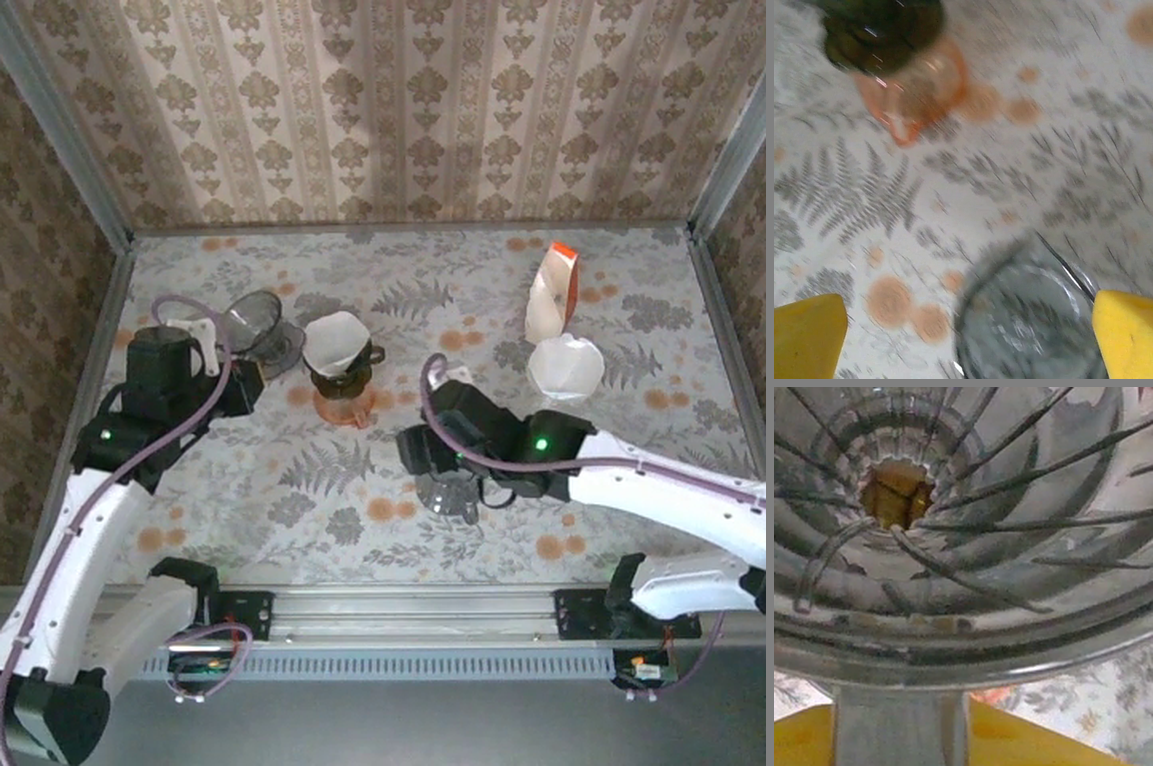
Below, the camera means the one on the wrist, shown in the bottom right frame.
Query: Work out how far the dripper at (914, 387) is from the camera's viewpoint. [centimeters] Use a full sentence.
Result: The dripper at (914, 387) sits 14.4cm from the camera.
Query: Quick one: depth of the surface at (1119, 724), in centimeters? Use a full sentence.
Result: In this image, the depth of the surface at (1119, 724) is roughly 41.1cm.
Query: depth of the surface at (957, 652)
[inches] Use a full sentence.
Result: The distance between the lens and the surface at (957, 652) is 2.4in.
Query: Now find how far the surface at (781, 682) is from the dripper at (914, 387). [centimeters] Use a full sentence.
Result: The straight-line distance between the dripper at (914, 387) and the surface at (781, 682) is 20.9cm.
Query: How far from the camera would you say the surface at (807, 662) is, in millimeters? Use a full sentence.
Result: The surface at (807, 662) has a depth from the camera of 60mm.
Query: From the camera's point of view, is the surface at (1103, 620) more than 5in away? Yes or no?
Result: No
